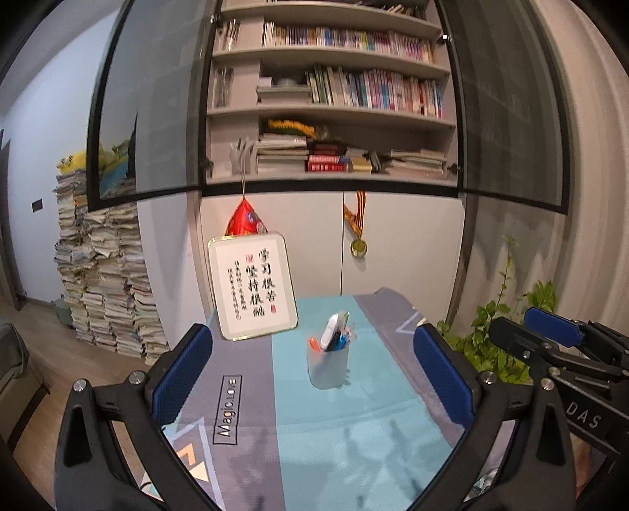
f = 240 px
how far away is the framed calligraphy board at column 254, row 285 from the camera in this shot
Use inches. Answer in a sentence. The camera is separated from the framed calligraphy board at column 254, row 285 by 22.3 inches.
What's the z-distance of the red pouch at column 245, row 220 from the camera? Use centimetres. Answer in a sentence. The distance between the lens and the red pouch at column 245, row 220 is 75.4 centimetres.
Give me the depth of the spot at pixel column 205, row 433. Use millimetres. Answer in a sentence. The spot at pixel column 205, row 433 is at a depth of 274 millimetres.
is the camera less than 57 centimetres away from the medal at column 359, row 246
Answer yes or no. no
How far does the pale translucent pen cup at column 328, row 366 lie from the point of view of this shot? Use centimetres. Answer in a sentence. The distance from the camera to the pale translucent pen cup at column 328, row 366 is 38.2 centimetres.
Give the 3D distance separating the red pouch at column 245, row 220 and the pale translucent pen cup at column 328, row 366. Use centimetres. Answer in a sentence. The real-world distance between the red pouch at column 245, row 220 and the pale translucent pen cup at column 328, row 366 is approximately 54.2 centimetres.
